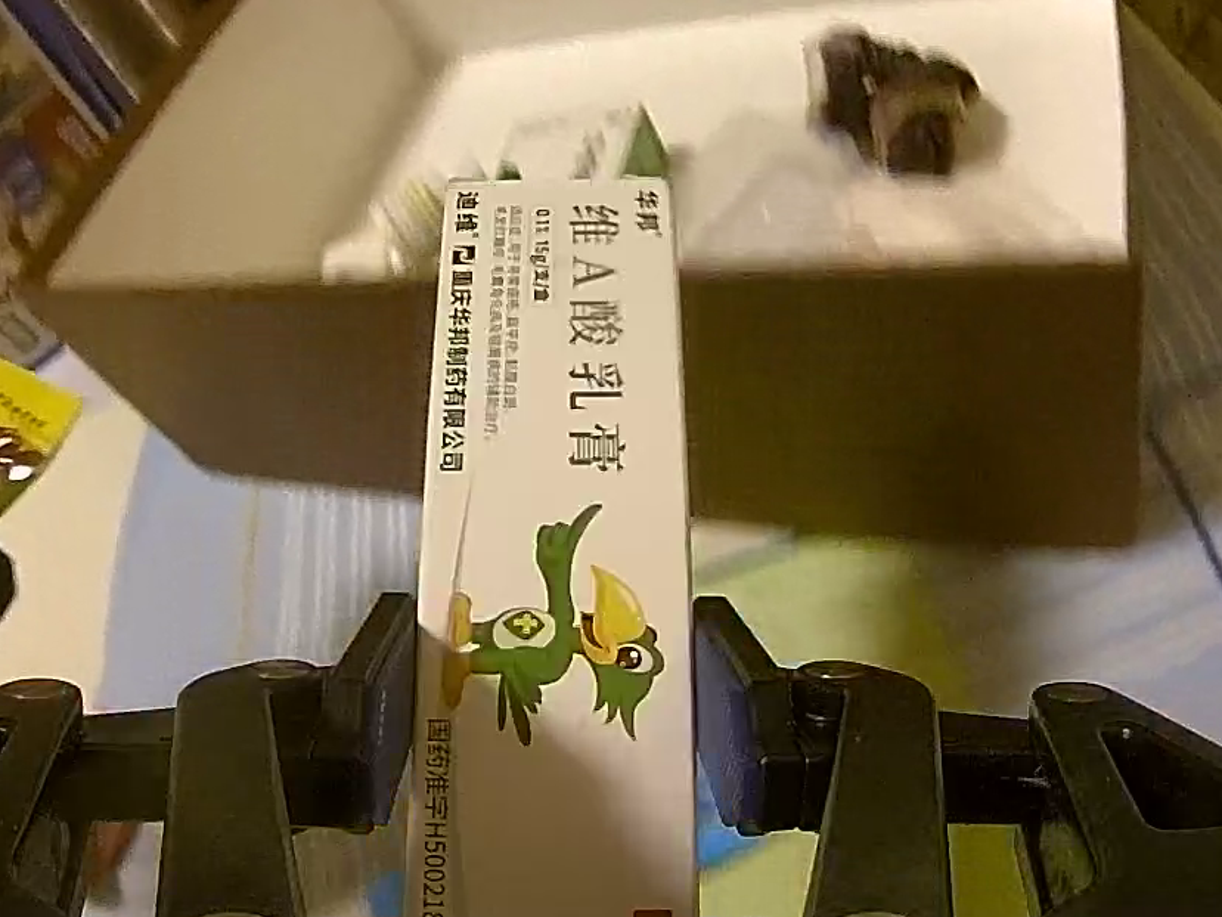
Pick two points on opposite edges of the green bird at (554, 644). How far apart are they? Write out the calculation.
True size ≈ 2.5 cm
Edges: (448, 690), (640, 608)
Size in the image = √((640 - 448)² + (690 - 608)²) = 209 px
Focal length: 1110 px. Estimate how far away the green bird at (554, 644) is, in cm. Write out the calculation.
Depth = focal length × true size / size in the image = 1110 × 2.5 / 209 = 13.3 cm
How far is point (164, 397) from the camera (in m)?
0.373
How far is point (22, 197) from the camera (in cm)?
47.8
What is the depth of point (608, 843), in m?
0.119
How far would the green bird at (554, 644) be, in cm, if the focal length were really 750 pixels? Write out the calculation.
Depth = focal length × true size / size in the image = 750 × 2.5 / 209 = 9.0 cm
